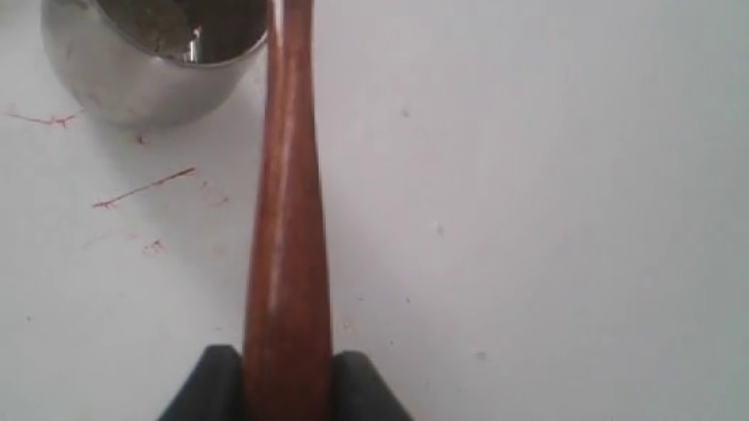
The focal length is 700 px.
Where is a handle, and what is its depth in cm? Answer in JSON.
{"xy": [288, 366], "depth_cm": 10.9}
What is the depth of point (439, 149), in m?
0.37
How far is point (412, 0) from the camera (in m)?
0.39
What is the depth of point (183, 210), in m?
0.30
